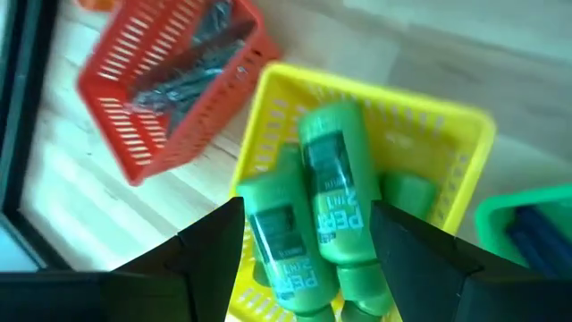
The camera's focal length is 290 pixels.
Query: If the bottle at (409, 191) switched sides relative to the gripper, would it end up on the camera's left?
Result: yes
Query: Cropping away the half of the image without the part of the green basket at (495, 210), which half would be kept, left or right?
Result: right
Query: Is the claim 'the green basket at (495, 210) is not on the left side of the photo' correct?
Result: yes
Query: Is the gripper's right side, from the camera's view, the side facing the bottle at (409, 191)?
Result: yes
